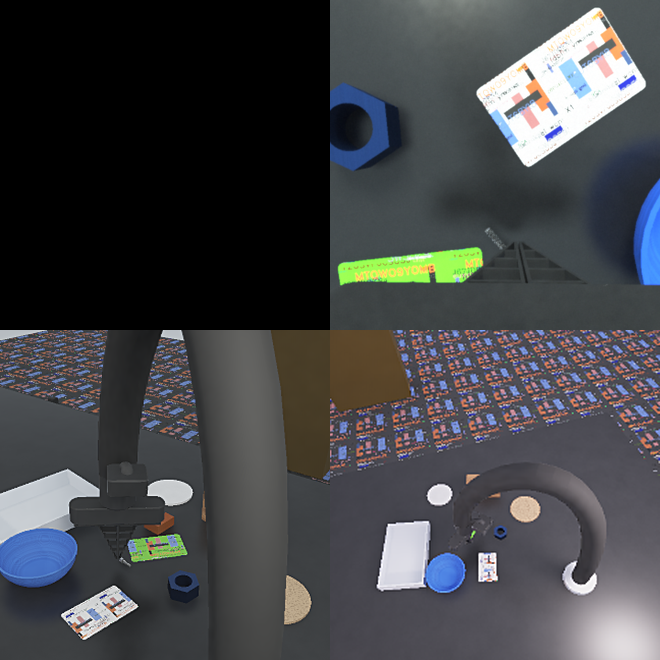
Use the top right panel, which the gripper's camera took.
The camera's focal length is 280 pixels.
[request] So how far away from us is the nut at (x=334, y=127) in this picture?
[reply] 150mm
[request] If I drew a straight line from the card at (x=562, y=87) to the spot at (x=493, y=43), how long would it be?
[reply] 47mm
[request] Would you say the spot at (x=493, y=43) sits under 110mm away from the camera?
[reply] no
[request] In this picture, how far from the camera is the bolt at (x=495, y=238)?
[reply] 163mm
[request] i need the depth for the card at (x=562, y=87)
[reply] 159mm
